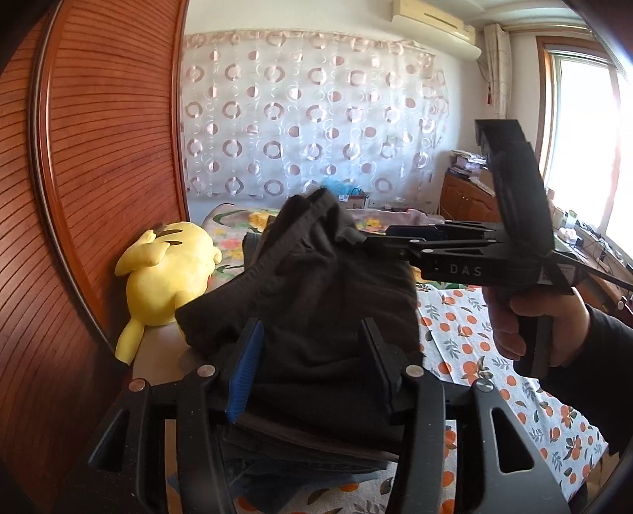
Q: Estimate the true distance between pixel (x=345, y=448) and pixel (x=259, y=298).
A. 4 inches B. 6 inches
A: A. 4 inches
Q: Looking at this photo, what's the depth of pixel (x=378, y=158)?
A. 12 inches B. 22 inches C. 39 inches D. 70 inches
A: D. 70 inches
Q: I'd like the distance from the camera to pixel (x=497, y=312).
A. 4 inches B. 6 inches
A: B. 6 inches
